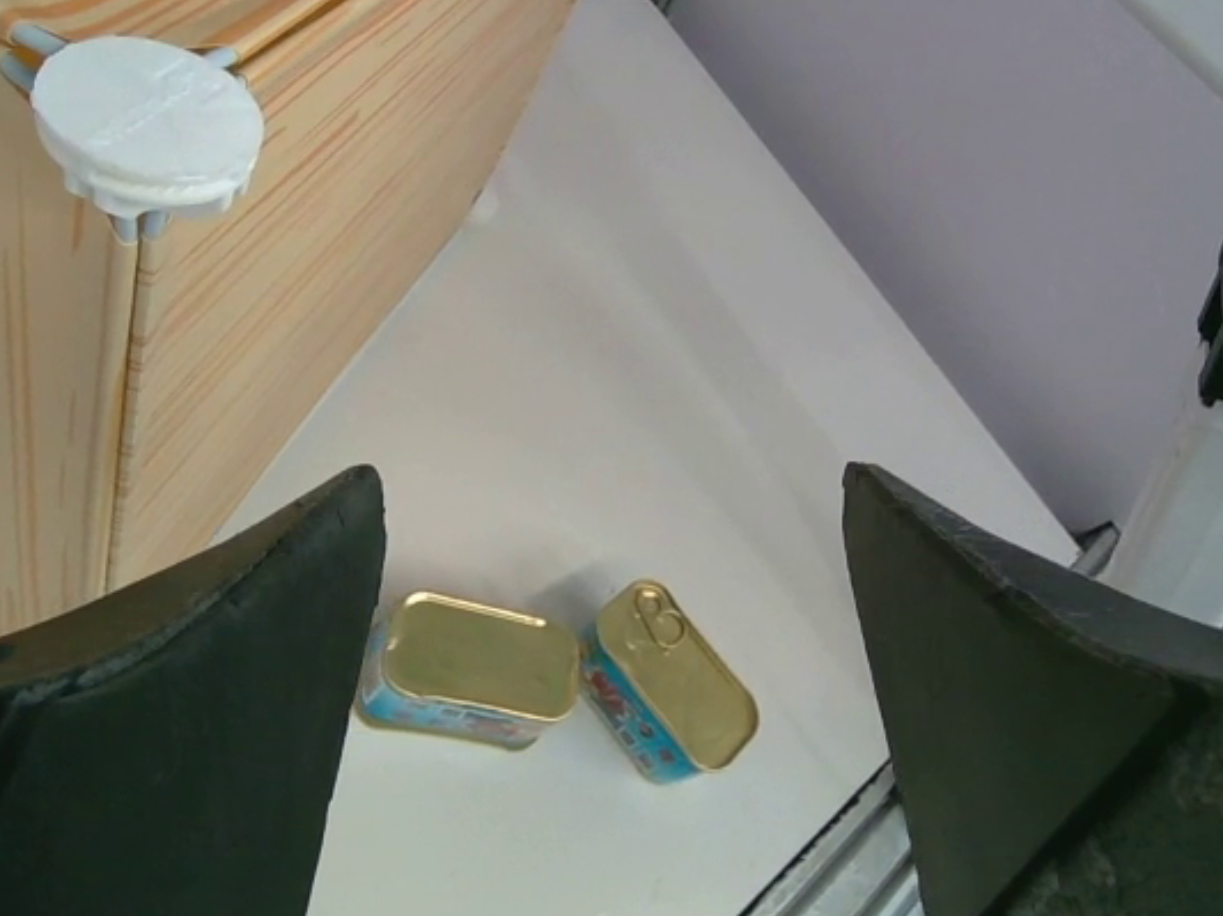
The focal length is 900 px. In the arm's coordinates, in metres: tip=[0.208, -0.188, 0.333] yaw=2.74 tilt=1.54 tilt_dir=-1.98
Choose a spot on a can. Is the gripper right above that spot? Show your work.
Can: pixel (680, 712)
Going straight down, the gripper lands at: (267, 843)
Gap right in the picture ≈ 0.180 m
Gap up in the picture ≈ 0.069 m
Picture right, in the arm's axes = (cos(yaw), sin(yaw)) = (cos(2.74), sin(2.74)) = (-0.920, 0.391)
Picture up, in the arm's axes = (-sin(yaw), cos(yaw)) = (-0.391, -0.920)
Move = gap right × picture right + gap up × picture up = 0.180 × (-0.920, 0.391) + 0.069 × (-0.391, -0.920) = (-0.193, 0.007) m
Target = tip + move = (0.208, -0.188) + (-0.193, 0.007) = (0.015, -0.181) m
Length of the move = √((-0.193)² + 0.007²) = 0.193 m
Lined up (within 0.02 m)? 0.193 ≥ 0.02, so no
